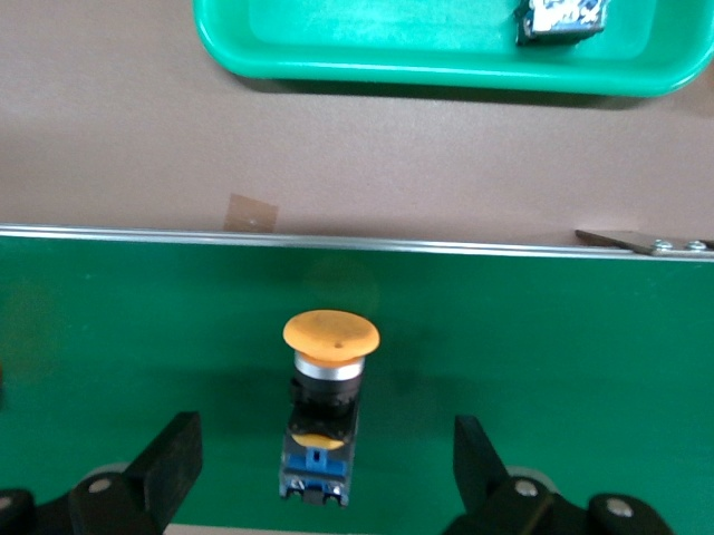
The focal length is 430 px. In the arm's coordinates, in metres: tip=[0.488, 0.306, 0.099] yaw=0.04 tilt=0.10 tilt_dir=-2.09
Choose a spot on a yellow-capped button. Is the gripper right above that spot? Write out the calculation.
Yellow-capped button: at (326, 401)
Going straight down, the gripper lands at: (331, 426)
Gap right in the image ≈ -0.003 m
Gap up in the image ≈ 0.008 m
Image right, in the arm's axes = (cos(yaw), sin(yaw)) = (cos(0.04), sin(0.04)) = (0.999, 0.040)
Image up, in the arm's axes = (-sin(yaw), cos(yaw)) = (-0.040, 0.999)
Move = gap right * image right + gap up * image up = -0.003 * (0.999, 0.040) + 0.008 * (-0.040, 0.999) = (-0.003, 0.008) m
Target = tip + move = (0.488, 0.306) + (-0.003, 0.008) = (0.485, 0.314) m
Distance to move = sqrt((-0.003)^2 + 0.008^2) = 0.009 m
Lined up (within 0.02 m)? 0.009 < 0.02, so yes
